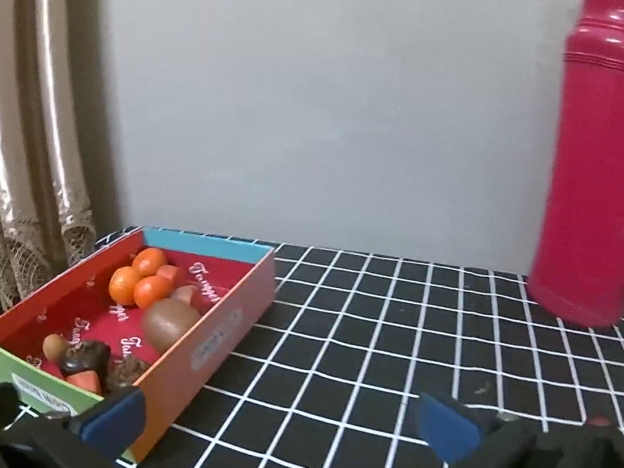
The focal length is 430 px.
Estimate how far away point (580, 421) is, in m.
0.267
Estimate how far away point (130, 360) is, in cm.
30.5
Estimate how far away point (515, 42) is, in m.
0.384
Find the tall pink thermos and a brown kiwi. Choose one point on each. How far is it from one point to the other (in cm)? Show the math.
Tall pink thermos: pixel (610, 170), depth ≈ 30.9 cm
Brown kiwi: pixel (169, 324), depth ≈ 33.0 cm
Offset in the image plane ≈ 42.9 cm
Depth offset = 33.0 - 30.9 = 2.1 cm
Distance = √(offset in the image plane² + depth offset²) = √(42.9² + 2.1²) = 43.0 cm
